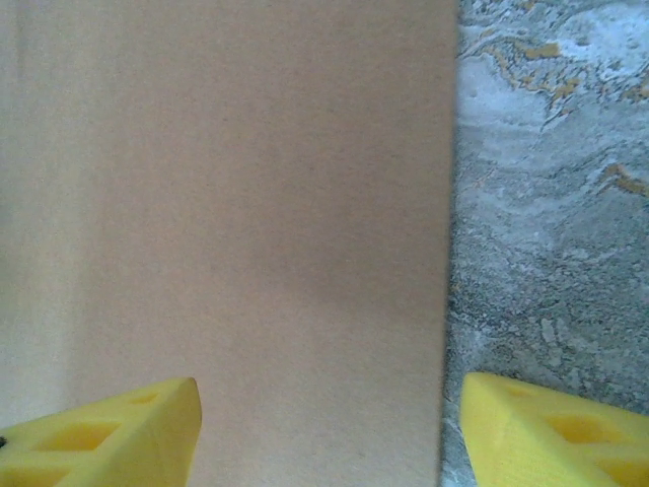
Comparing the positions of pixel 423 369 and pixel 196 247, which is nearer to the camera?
pixel 423 369

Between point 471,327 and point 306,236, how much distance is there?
0.164 ft

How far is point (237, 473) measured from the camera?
5.41 inches

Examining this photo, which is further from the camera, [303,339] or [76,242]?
[76,242]

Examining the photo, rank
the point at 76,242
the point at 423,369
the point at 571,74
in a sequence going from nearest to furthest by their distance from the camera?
the point at 571,74
the point at 423,369
the point at 76,242

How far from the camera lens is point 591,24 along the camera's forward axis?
7.6 cm

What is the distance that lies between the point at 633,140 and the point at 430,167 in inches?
1.52

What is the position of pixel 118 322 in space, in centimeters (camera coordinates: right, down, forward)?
(-9.1, 3.4, 17.2)

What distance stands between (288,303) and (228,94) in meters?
0.069

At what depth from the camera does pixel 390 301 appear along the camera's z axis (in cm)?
10.2

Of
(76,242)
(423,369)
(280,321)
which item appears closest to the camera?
(423,369)

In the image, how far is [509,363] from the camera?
0.289 feet

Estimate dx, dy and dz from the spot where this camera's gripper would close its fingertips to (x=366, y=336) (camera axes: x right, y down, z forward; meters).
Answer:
(0.010, -0.011, 0.013)

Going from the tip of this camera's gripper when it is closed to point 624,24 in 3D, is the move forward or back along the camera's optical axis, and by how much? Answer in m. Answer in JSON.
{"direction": "back", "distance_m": 0.020}

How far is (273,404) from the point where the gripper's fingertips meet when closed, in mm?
40

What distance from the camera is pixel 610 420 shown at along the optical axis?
0.067 meters

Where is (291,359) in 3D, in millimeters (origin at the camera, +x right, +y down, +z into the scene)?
(-10, 35, 121)

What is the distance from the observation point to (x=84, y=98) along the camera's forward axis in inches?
6.82

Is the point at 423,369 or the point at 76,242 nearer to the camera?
the point at 423,369

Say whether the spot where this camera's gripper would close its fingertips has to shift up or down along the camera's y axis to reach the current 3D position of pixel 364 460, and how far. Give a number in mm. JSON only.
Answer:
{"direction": "down", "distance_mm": 25}

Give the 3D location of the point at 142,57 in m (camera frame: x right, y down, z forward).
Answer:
(-0.070, -0.071, 0.149)

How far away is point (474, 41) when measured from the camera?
87 millimetres

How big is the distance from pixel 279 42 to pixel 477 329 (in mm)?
95

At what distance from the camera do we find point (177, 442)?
82 millimetres

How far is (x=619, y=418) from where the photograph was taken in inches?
2.65

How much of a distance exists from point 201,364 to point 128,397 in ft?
0.211

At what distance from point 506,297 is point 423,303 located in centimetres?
1.9
